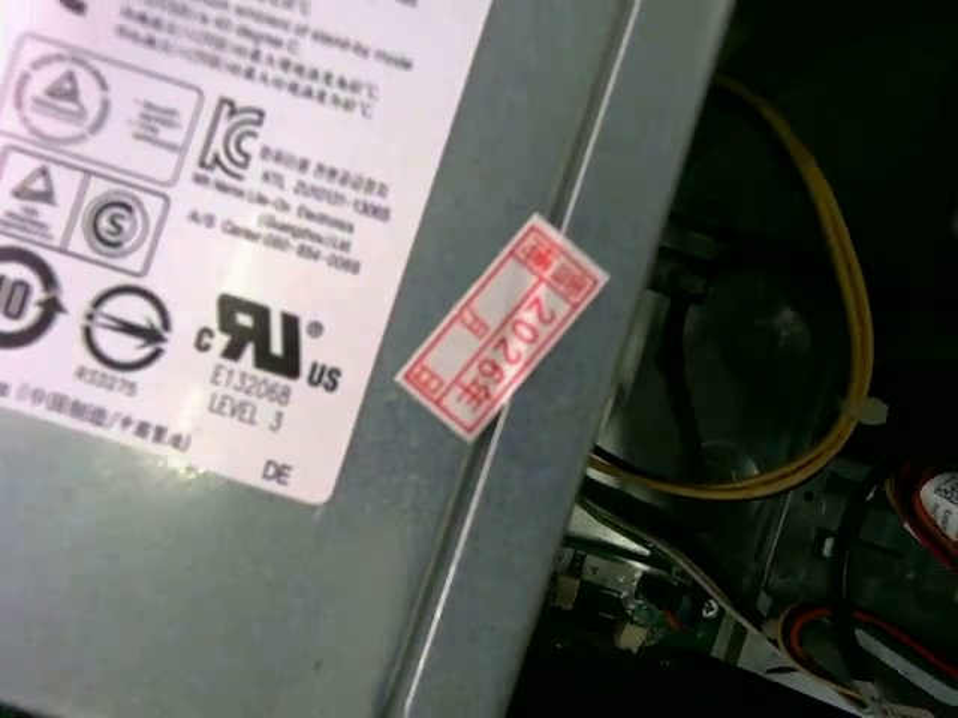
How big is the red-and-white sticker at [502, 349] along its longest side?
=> 1.5 cm
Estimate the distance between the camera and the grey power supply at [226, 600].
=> 4.0 cm
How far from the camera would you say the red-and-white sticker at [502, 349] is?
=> 4.1 cm
